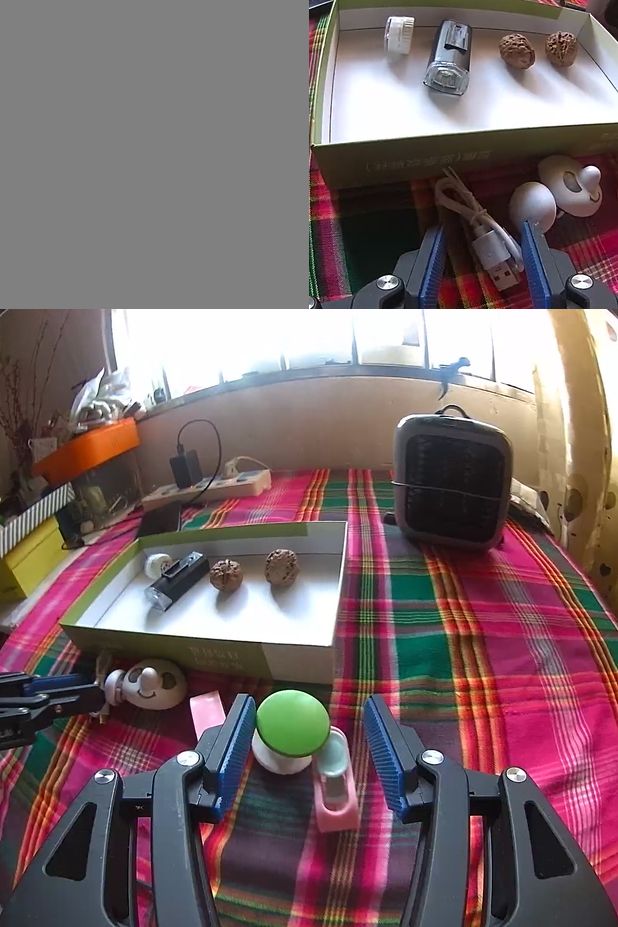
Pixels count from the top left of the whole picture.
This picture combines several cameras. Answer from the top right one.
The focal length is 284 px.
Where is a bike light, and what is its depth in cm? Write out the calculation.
Pixel: (447, 57)
Edge pixels: (432, 52), (470, 63)
Size in the image = sqrt((470 - 432)^2 + (63 - 52)^2) = 40 px
Physical size: about 2.5 cm
Depth = focal length * physical size / size in the image = 284 * 2.5 / 40 = 17.8 cm
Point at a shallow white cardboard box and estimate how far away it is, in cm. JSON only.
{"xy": [614, 46], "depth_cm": 23.3}
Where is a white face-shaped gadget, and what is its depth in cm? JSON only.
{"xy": [568, 186], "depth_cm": 13.4}
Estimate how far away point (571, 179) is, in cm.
13.7
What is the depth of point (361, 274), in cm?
10.7
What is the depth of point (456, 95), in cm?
18.0
